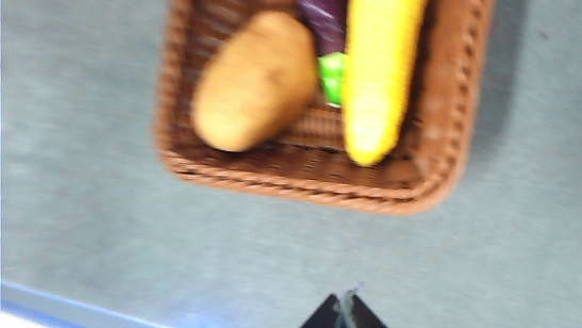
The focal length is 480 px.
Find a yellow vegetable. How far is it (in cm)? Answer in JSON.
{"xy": [381, 54], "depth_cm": 28.5}
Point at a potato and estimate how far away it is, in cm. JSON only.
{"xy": [254, 82], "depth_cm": 28.2}
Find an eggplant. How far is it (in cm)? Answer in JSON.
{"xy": [316, 5], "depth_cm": 29.8}
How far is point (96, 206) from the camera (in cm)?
39.7
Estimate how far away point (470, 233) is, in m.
0.323
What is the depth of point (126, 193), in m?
0.391
